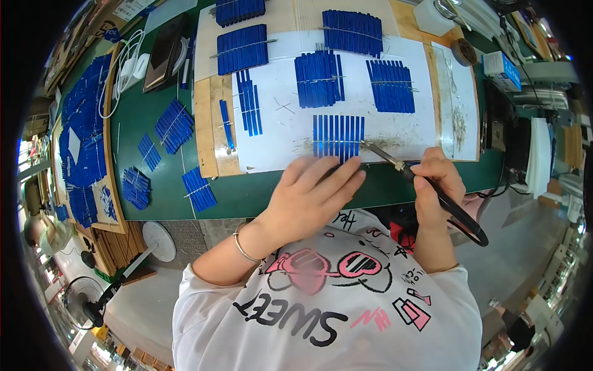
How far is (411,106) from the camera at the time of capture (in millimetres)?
229

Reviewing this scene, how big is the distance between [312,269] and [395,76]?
28.8 centimetres

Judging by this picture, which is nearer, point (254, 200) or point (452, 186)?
point (452, 186)

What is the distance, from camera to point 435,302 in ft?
0.589

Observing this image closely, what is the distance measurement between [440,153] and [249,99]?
0.829 ft

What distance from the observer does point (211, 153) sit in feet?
0.806

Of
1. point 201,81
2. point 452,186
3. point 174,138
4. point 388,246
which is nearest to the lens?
point 452,186

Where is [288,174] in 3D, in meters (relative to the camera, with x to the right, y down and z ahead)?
(-0.023, -0.016, 0.216)

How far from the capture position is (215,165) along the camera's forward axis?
250mm

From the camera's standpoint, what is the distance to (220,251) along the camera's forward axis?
25.5 centimetres

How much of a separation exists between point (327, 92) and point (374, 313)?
278 mm

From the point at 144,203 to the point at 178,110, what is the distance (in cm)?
20.3

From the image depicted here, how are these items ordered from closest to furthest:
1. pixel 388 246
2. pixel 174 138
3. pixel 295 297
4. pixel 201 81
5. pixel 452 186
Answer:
pixel 452 186 → pixel 295 297 → pixel 201 81 → pixel 174 138 → pixel 388 246

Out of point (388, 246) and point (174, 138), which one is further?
point (388, 246)

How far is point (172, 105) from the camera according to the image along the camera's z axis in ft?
0.791

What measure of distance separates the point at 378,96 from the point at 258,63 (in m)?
0.166

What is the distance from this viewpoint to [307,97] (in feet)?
0.737

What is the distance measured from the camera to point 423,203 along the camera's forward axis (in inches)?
6.87

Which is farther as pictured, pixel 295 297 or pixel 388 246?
pixel 388 246

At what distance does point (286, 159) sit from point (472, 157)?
33.6 centimetres

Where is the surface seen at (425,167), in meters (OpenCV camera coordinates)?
(0.125, -0.022, 0.176)

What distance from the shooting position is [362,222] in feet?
1.287

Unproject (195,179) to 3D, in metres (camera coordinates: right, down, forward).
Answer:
(-0.190, -0.014, 0.280)
